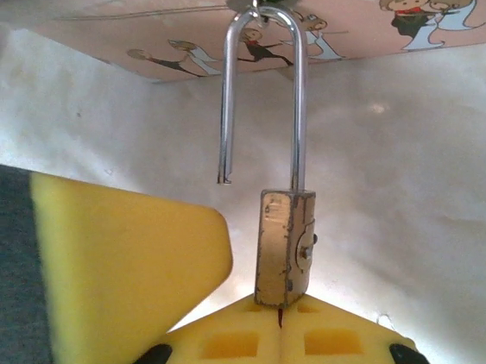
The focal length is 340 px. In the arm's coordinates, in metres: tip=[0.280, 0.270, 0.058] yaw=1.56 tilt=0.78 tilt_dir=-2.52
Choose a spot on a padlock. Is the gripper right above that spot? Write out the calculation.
Padlock: pixel (283, 246)
Going straight down, the gripper lands at: (338, 285)
Error right in the image ~ 0.011 m (as if seen from straight overhead; perspective puts the point's pixel left of the landing spot)
Error up in the image ~ 0.018 m
Image right, in the arm's axes = (cos(yaw), sin(yaw)) = (cos(1.56), sin(1.56)) = (0.011, 1.000)
Image up, in the arm's axes = (-sin(yaw), cos(yaw)) = (-1.000, 0.011)
Move = error right * image right + error up * image up = 0.011 * (0.011, 1.000) + 0.018 * (-1.000, 0.011) = (-0.018, 0.011) m
Target = tip + move = (0.280, 0.270) + (-0.018, 0.011) = (0.262, 0.281) m
Length of the move = sqrt((-0.018)**2 + 0.011**2) = 0.021 m
Lined up (within 0.02 m)? 0.021 >= 0.02, so no
